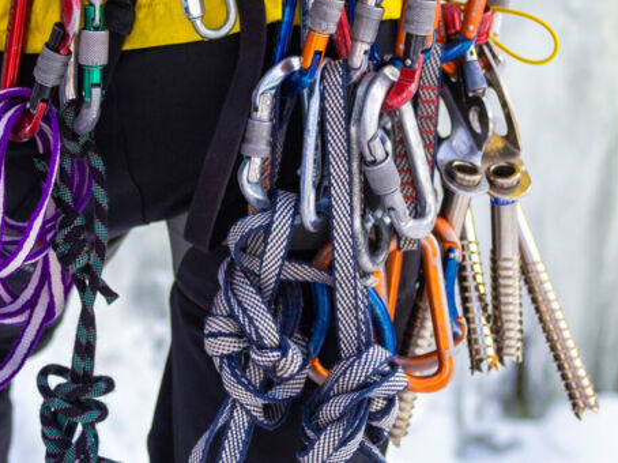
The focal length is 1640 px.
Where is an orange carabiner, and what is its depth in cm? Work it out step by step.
Location: (438, 324)
Endpoints: (430, 391), (436, 225)
Size in the image = sqrt((436 - 430)^2 + (391 - 225)^2) = 166 px
Physical size ≈ 10.8 cm
Depth = focal length * physical size / size in the image = 1640 * 10.8 / 166 = 106.7 cm
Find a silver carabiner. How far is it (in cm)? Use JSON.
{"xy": [89, 44], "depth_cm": 93.8}
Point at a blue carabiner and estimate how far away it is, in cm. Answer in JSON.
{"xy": [290, 3], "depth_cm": 96.8}
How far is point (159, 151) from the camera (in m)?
0.990
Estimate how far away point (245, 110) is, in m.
0.964
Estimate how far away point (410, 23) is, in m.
0.982
